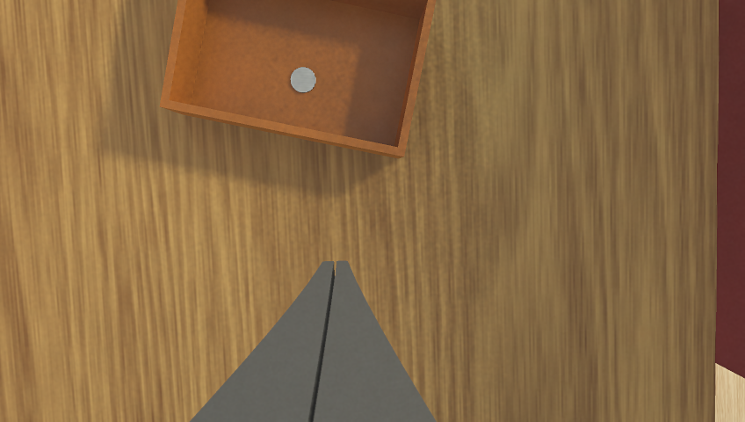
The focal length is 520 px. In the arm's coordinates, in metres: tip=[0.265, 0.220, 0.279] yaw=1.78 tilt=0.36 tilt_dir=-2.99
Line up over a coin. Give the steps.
Coin: at (303, 80)
Spot straight below the gripper: (349, 207)
Gap right in the picture ≈ -0.033 m
Gap up in the picture ≈ 0.101 m
Picture right, in the arm's axes = (cos(yaw), sin(yaw)) = (cos(1.78), sin(1.78)) = (-0.208, 0.978)
Picture up, in the arm's axes = (-sin(yaw), cos(yaw)) = (-0.978, -0.208)
Move = gap right × picture right + gap up × picture up = -0.033 × (-0.208, 0.978) + 0.101 × (-0.978, -0.208) = (-0.092, -0.053) m
Goal = tip + move = (0.265, 0.220) + (-0.092, -0.053) = (0.173, 0.167) m
Distance to move = √((-0.092)² + (-0.053)²) = 0.106 m
Lined up before the move (within 0.02 m)? 0.106 ≥ 0.02, so no
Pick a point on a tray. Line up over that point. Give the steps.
Tray: at (292, 36)
Spot straight below the gripper: (349, 207)
Gap right in the picture ≈ -0.041 m
Gap up in the picture ≈ 0.135 m
Picture right, in the arm's axes = (cos(yaw), sin(yaw)) = (cos(1.78), sin(1.78)) = (-0.208, 0.978)
Picture up, in the arm's axes = (-sin(yaw), cos(yaw)) = (-0.978, -0.208)
Move = gap right × picture right + gap up × picture up = -0.041 × (-0.208, 0.978) + 0.135 × (-0.978, -0.208) = (-0.124, -0.068) m
Goal = tip + move = (0.265, 0.220) + (-0.124, -0.068) = (0.141, 0.152) m
Distance to move = √((-0.124)² + (-0.068)²) = 0.141 m
Lined up before the move (within 0.02 m)? 0.141 ≥ 0.02, so no
